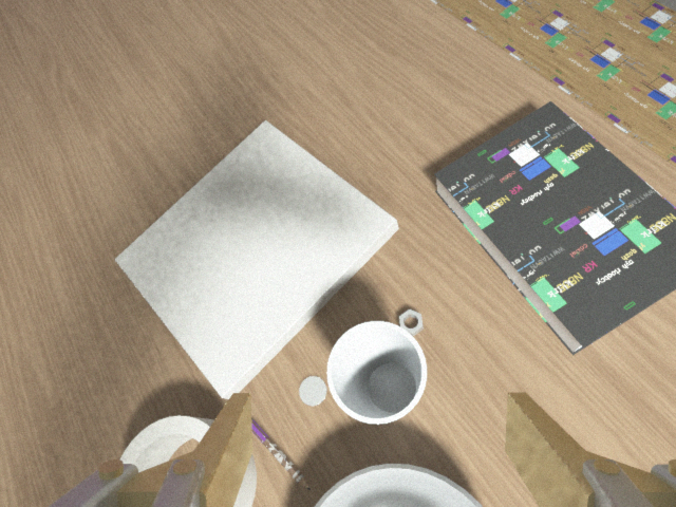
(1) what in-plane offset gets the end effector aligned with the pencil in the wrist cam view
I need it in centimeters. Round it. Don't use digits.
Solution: six centimetres left and fifteen centimetres down
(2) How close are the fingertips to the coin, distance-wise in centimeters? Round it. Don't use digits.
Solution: twenty-seven centimetres
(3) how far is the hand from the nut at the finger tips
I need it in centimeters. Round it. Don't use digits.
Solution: twenty-seven centimetres
